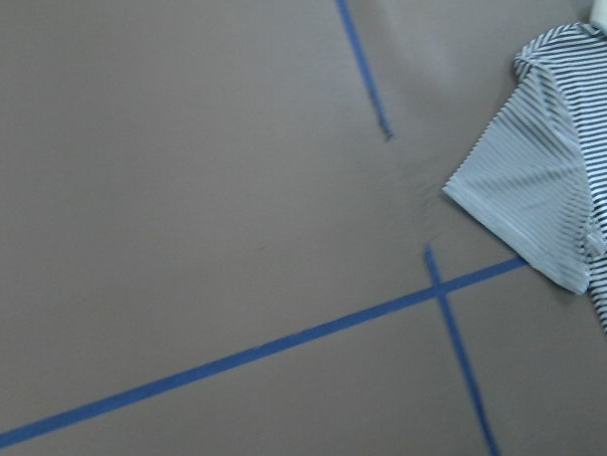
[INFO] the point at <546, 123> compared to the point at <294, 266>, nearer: point at <294, 266>
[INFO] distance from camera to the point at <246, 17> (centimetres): 44.3
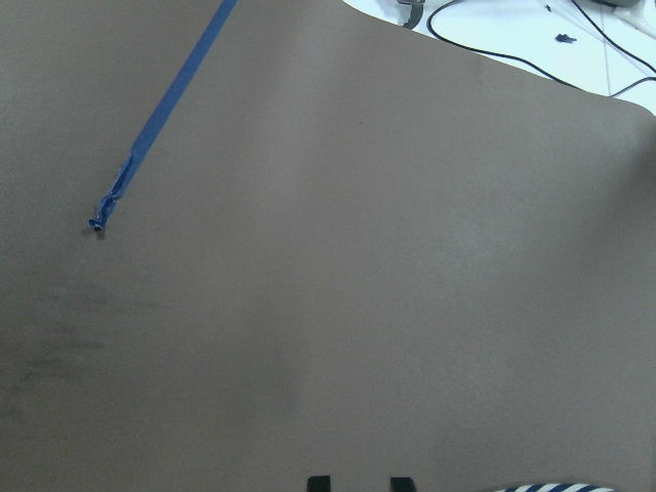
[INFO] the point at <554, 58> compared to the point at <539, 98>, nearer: point at <539, 98>
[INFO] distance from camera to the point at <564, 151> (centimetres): 36.0
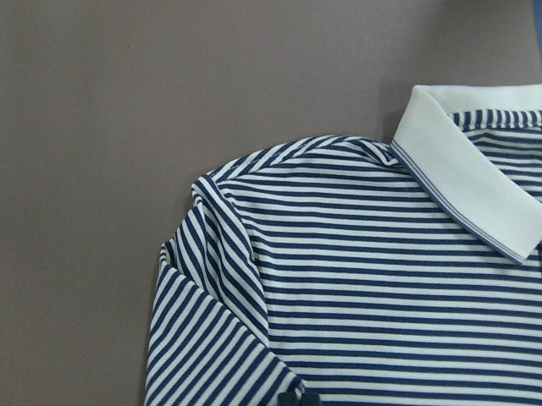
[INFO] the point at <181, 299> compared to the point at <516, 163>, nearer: point at <181, 299>
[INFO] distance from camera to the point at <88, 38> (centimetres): 24.9
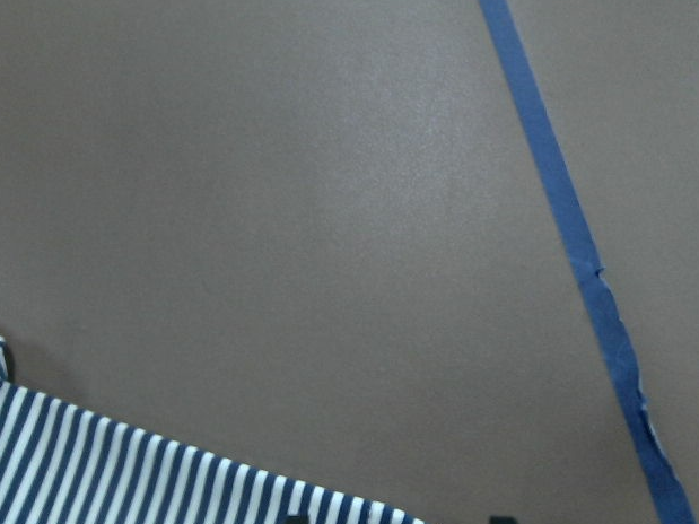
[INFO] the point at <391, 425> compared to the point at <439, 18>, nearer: point at <391, 425>
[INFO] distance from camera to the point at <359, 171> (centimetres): 19.4
